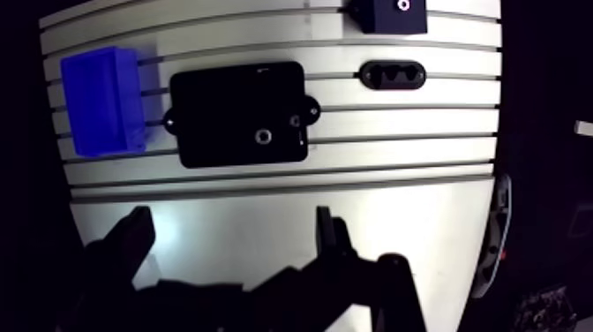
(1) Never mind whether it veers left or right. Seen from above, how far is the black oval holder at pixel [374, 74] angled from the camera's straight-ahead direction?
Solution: approx. 89°
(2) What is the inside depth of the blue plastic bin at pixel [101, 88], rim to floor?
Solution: approx. 75 mm
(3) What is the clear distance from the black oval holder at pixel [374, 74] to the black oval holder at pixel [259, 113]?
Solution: approx. 71 mm
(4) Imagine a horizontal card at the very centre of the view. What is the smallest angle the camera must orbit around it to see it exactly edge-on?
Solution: approx. 72°
